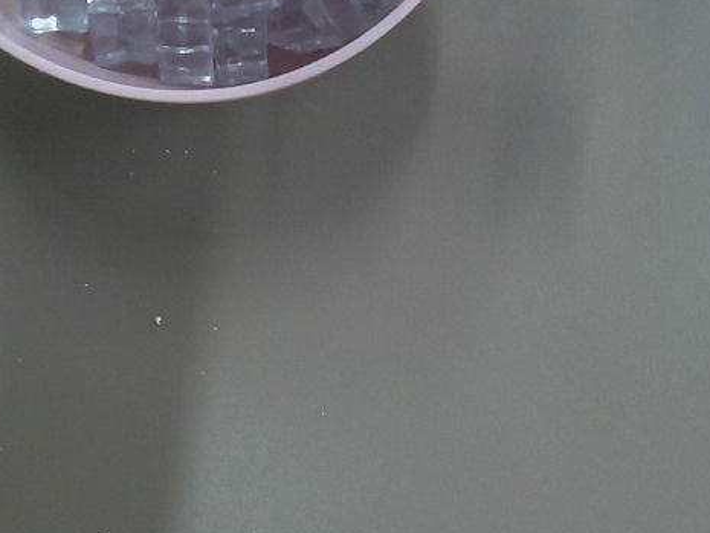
**Please tell me the depth of the surface at x=596, y=168 as seen from the camera. A rough figure will do. Reply in plain English.**
The camera is 32 cm from the surface at x=596, y=168.

**which is deeper the surface at x=330, y=179 or the surface at x=266, y=38
Reply in plain English.**
I think the surface at x=330, y=179.

**Quick one: depth of the surface at x=649, y=180? A rough figure will do. Reply in plain English.**
I'd say 32 cm.

**Please tell me the depth of the surface at x=64, y=388 as seen from the camera. A rough figure will do. Reply in plain English.**
That's 30 cm.

**How far would I have to move to get from the surface at x=353, y=364 to the surface at x=649, y=180 in a straight line? A rough figure will do. Reply in plain English.**
roughly 15 cm

**What's the depth to the surface at x=472, y=446? A rough figure will do. Reply in plain English.**
Roughly 32 cm from the viewpoint.

